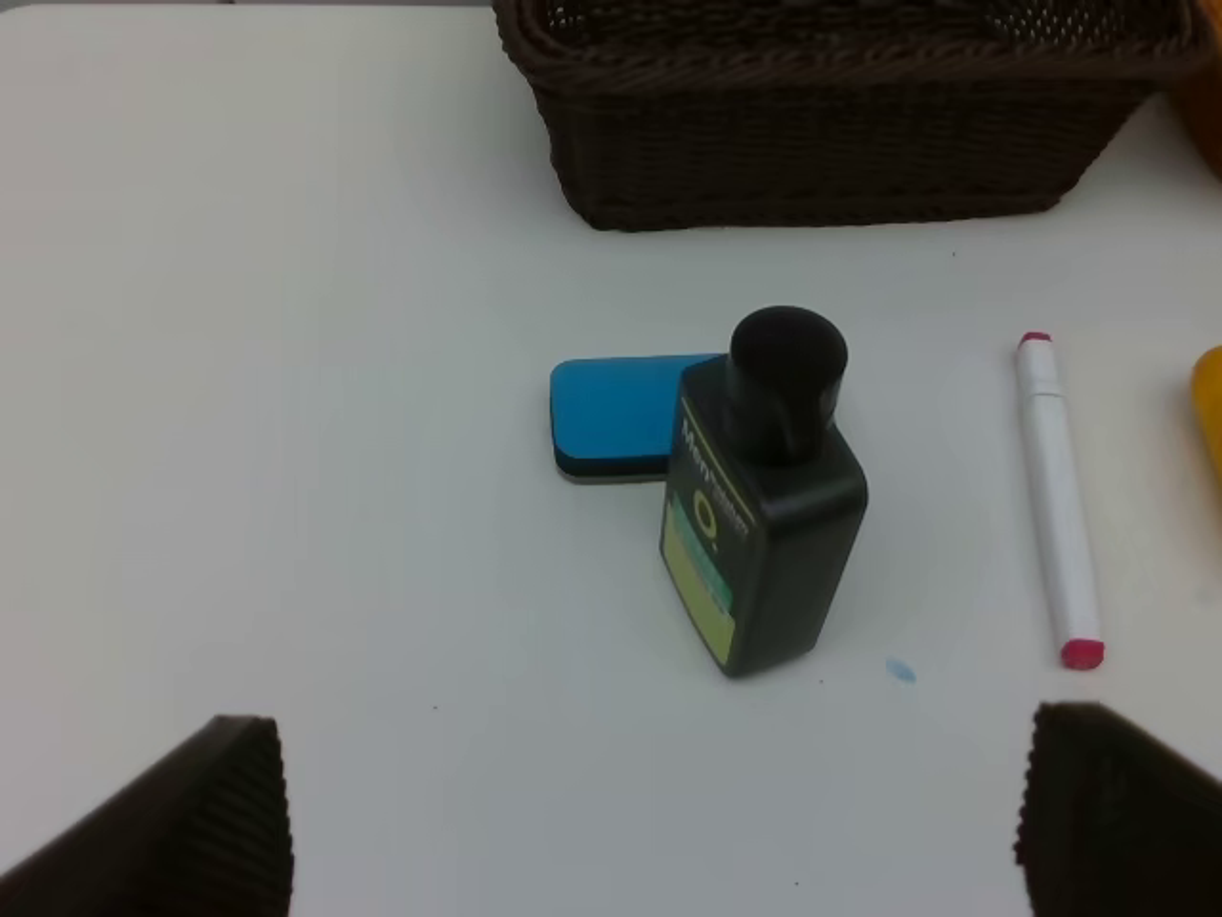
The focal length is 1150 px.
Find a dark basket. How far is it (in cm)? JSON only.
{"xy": [841, 132], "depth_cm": 47.7}
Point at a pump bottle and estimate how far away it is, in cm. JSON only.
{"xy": [766, 516], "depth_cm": 32.2}
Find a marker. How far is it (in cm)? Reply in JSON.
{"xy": [1056, 495], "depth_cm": 43.7}
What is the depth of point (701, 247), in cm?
52.4
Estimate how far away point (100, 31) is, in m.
0.585
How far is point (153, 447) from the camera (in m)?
0.443
